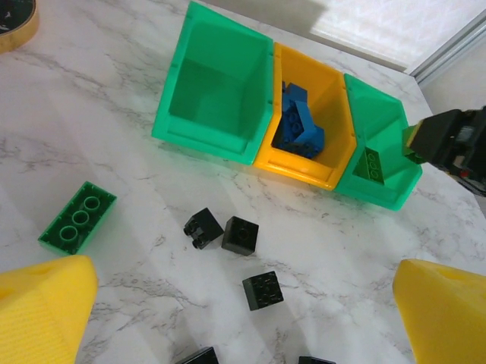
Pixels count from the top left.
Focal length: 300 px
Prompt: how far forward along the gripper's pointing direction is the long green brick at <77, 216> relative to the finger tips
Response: The long green brick at <77, 216> is 0.139 m ahead.

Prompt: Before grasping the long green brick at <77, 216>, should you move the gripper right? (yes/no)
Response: no

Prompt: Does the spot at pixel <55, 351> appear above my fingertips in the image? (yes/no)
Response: No.

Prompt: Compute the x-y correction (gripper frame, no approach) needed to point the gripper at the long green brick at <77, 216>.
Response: The in-plane displacement from the gripper axis to the long green brick at <77, 216> amounts to 0.148 m left and 0.082 m down.

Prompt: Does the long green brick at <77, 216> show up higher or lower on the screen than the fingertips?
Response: The long green brick at <77, 216> is higher in the photo.

